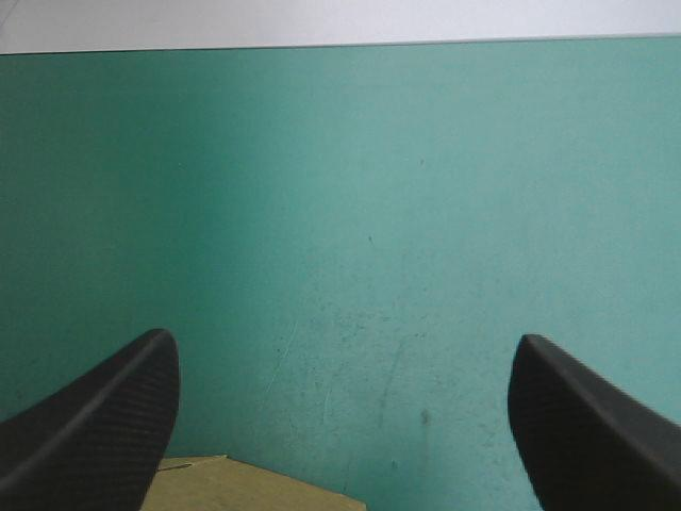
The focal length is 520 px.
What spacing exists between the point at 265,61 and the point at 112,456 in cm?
49.5

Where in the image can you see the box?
(246, 483)

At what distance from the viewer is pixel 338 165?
47.7 centimetres

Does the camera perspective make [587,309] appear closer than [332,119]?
Yes

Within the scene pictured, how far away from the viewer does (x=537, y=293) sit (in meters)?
0.412

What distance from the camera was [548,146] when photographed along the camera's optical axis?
1.540ft

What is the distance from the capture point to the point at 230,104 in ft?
1.695

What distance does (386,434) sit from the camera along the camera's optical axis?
0.378 metres

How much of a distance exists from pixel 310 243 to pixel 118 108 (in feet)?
0.814

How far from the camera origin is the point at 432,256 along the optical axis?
17.03 inches

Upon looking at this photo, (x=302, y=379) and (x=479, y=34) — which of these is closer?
(x=302, y=379)

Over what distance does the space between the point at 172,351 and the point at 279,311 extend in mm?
308

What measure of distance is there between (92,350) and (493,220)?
13.50 inches

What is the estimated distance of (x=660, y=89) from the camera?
1.585ft

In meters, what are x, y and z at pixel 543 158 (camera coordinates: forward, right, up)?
(0.465, 0.179, 0.064)

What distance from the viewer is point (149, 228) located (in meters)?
0.465

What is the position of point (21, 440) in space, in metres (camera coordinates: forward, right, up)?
(0.074, -0.044, -0.029)

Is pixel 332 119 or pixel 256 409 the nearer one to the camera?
pixel 256 409
